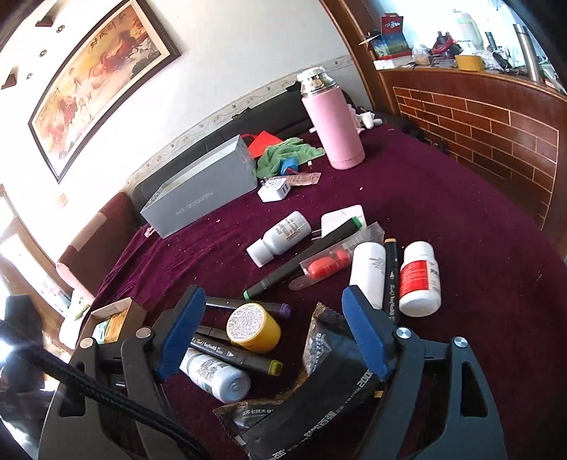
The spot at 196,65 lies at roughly 119.2 cm from the camera.
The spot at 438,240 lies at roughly 17.1 cm from the camera.
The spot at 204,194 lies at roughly 45.4 cm from the camera.
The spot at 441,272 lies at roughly 14.9 cm from the camera.
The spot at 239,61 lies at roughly 121.9 cm from the camera.
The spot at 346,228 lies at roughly 20.1 cm from the camera.
